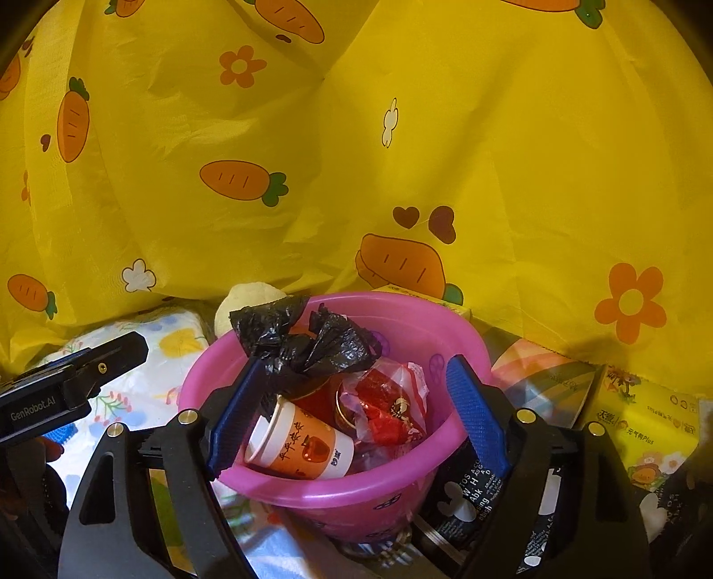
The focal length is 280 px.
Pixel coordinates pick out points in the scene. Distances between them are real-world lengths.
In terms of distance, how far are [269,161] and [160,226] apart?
232 millimetres

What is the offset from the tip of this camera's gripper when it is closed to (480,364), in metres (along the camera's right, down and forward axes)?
(0.083, 0.012, 0.037)

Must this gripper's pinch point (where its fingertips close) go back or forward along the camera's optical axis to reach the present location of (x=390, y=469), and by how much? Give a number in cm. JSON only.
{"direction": "back", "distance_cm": 2.1}

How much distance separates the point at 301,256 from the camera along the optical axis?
21.86 inches

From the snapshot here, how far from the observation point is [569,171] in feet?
0.580

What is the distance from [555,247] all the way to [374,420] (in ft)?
0.777

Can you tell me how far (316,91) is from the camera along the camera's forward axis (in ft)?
1.345

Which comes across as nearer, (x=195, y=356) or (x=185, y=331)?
(x=195, y=356)

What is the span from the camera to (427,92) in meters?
0.252

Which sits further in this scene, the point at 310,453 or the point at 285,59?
the point at 285,59

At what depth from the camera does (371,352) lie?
0.875 ft

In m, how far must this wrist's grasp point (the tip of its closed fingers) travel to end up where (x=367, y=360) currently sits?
0.125

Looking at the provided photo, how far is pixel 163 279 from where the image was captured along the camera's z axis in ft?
1.279

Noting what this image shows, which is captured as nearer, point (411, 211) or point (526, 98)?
point (526, 98)

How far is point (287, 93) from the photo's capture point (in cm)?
39.4

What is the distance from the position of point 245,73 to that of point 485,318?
0.547 metres

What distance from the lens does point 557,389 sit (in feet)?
0.649

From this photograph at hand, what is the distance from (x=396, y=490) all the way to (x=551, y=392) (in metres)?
0.194

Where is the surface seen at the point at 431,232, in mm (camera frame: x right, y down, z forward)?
(103, -79, 354)

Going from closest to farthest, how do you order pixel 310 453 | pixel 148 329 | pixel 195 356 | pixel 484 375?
pixel 484 375 → pixel 310 453 → pixel 195 356 → pixel 148 329

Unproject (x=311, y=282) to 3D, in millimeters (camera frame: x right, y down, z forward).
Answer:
(-90, -21, 578)

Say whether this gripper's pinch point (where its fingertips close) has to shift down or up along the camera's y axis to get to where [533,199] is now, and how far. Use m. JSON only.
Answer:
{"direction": "up", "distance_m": 0.129}

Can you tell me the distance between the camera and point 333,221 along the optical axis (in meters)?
0.513

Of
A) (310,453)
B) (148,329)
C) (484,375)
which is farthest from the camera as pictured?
(148,329)

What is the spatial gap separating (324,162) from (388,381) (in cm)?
41.5

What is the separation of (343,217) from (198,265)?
0.284 metres

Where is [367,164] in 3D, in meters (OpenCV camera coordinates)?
(0.020, -0.194, 0.387)
